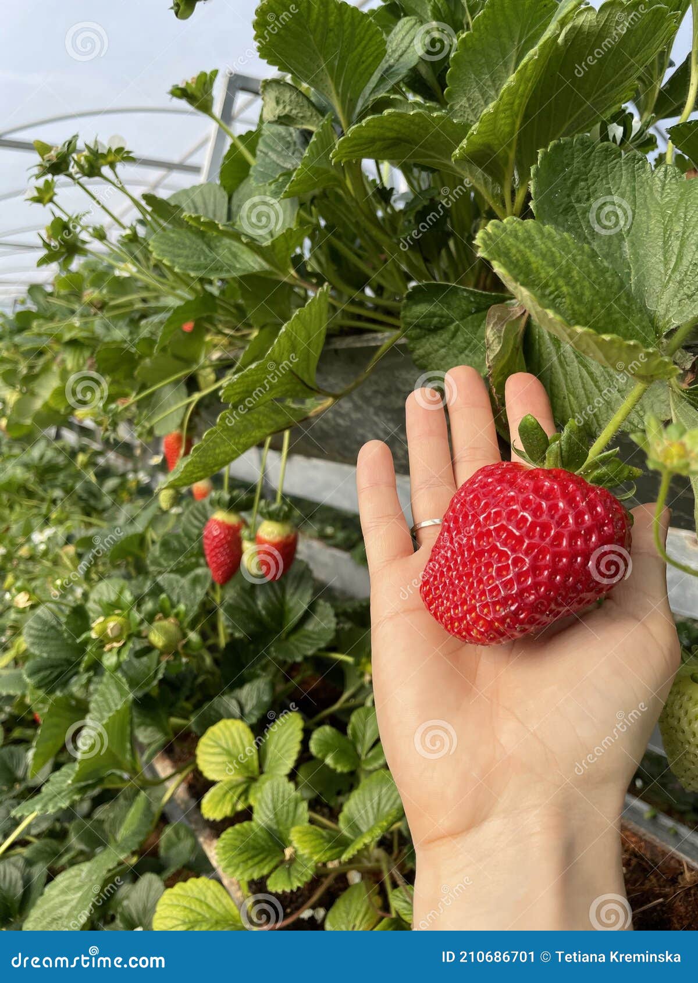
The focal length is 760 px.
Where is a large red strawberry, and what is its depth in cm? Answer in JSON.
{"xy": [523, 552], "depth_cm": 23.9}
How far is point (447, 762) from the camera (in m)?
0.297
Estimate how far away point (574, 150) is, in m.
0.226
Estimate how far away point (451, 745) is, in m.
0.300
